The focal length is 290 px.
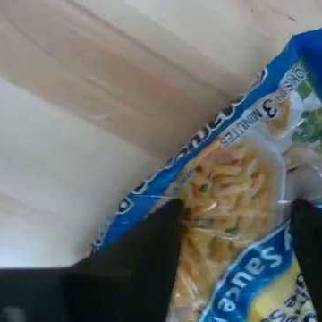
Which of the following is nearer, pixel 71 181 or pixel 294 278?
pixel 294 278

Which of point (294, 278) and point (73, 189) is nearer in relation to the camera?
point (294, 278)

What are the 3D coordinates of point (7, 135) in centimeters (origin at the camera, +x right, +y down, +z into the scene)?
(-5.3, -0.9, 11.3)

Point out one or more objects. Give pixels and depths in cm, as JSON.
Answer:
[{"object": "blue packet", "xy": [277, 193], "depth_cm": 9.0}]

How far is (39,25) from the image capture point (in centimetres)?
9.9

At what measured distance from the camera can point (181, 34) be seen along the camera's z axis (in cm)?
9.9

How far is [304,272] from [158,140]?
6.9 centimetres

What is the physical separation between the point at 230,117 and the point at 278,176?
0.081 ft

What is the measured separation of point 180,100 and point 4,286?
0.083 m

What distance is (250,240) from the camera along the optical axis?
0.306ft

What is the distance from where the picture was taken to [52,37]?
101 millimetres

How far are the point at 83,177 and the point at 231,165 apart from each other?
0.059m

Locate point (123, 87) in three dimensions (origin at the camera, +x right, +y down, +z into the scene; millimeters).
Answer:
(-13, -26, 106)

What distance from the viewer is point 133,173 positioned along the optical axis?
118 mm

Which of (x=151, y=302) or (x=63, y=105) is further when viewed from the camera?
(x=63, y=105)

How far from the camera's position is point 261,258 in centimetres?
9.4

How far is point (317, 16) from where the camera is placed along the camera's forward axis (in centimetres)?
9.6

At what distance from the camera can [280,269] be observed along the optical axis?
94 mm
